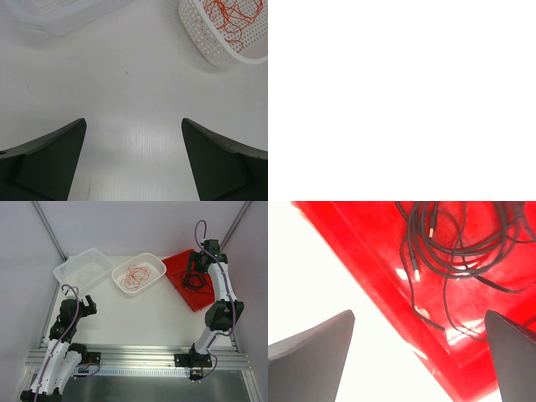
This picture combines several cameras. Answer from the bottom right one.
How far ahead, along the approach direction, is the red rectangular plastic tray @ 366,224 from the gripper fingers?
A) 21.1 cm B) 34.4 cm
A)
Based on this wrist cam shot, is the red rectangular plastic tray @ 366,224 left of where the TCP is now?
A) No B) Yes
B)
